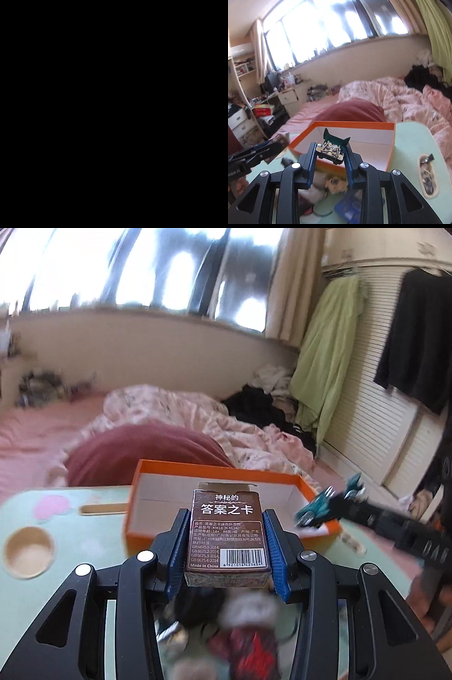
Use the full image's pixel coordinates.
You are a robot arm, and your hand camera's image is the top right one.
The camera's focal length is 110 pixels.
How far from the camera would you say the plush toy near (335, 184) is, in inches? Its depth is about 6.2 in.
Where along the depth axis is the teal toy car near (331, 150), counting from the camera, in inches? Its depth is about 3.9 in.
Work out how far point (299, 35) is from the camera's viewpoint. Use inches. 53.3 in or so.
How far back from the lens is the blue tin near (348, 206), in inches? Its depth is about 4.7 in.
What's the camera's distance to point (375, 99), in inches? The camera is 25.4 in from point (375, 99).
